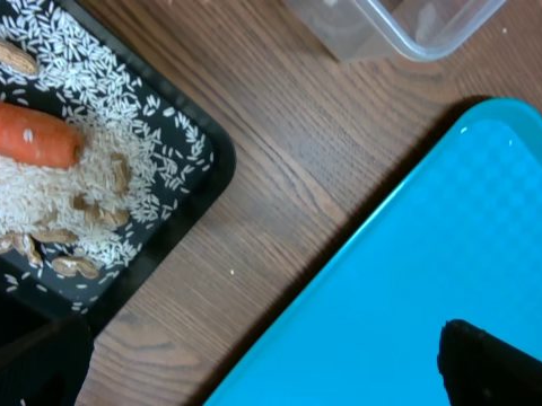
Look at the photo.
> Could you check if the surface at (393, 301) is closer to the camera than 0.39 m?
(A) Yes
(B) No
A
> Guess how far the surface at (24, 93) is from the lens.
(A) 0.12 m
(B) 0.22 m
B
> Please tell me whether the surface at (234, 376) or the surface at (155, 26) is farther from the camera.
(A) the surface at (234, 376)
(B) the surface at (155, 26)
A
